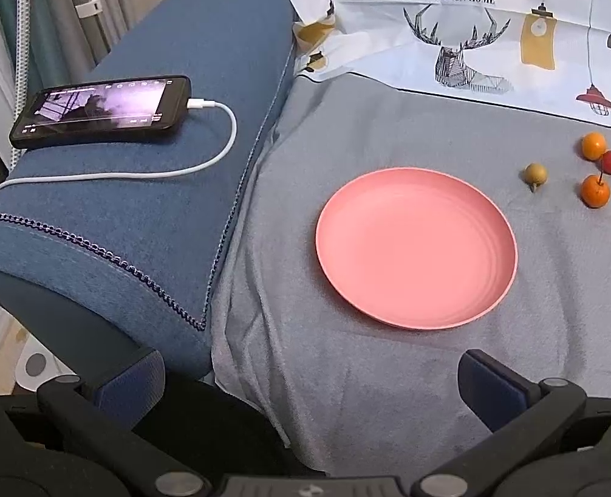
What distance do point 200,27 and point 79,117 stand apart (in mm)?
210

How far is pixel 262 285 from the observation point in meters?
0.399

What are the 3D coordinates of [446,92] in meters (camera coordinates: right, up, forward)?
(0.208, 0.232, 0.619)

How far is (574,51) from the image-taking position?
63.0 centimetres

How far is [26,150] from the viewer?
0.338 m

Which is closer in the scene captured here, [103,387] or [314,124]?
[103,387]

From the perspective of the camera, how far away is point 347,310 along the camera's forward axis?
1.342 ft

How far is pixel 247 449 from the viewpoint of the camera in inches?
13.67

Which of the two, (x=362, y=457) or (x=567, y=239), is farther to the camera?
(x=567, y=239)

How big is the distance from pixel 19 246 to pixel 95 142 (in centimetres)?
11.1

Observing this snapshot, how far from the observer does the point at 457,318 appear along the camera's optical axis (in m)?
0.392

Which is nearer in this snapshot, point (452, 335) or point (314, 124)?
point (452, 335)

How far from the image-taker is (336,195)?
0.466m

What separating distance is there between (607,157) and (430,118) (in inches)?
9.95

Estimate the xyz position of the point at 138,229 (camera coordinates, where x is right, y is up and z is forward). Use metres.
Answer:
(-0.120, 0.014, 0.310)

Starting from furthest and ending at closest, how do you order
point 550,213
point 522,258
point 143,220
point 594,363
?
point 550,213 > point 522,258 > point 594,363 > point 143,220

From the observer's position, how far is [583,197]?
0.473m

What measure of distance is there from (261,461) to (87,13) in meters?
0.815

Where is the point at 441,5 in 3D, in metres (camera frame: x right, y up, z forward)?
(0.228, 0.409, 0.656)

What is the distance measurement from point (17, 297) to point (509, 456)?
334 millimetres

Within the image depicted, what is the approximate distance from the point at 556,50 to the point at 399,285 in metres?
0.553

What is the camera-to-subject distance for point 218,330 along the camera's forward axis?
0.375m

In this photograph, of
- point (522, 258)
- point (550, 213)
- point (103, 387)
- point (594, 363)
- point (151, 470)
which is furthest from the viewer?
point (550, 213)
